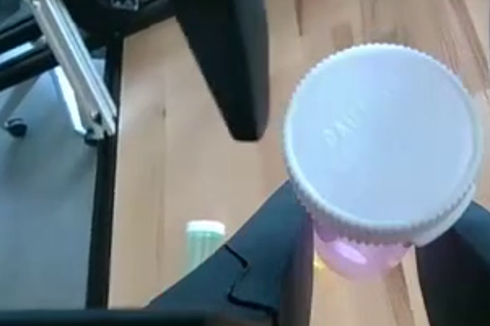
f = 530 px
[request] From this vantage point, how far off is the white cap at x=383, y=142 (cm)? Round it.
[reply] 7 cm
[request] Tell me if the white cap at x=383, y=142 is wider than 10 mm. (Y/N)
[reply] Y
